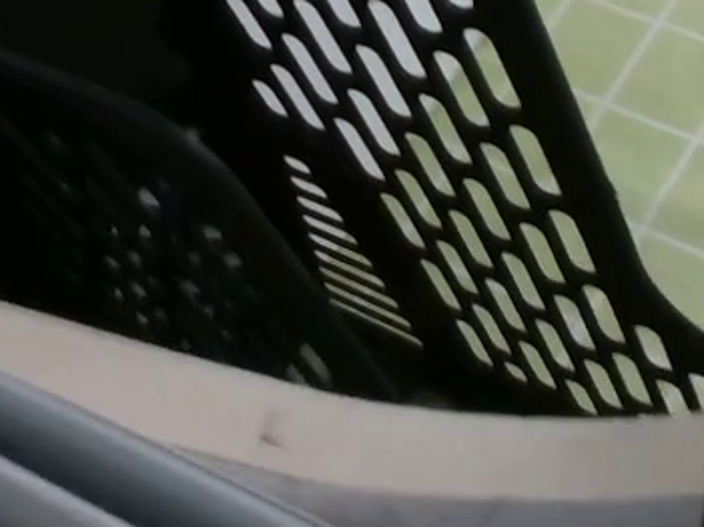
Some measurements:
distance camera to the spot at (588, 81): 53.7 centimeters
distance between the spot at (251, 87) and the spot at (253, 1): 3.9 centimeters
depth at the spot at (251, 87): 36.4 centimeters
the spot at (692, 107) to the spot at (686, 113) straight line: 0.4 centimeters
depth reading for the spot at (692, 107): 52.6 centimeters
sensor-to-spot at (73, 15) distance: 31.1 centimeters
the spot at (73, 15) ↔ the spot at (588, 81) distance: 28.7 centimeters
measured depth of the spot at (686, 113): 52.5 centimeters
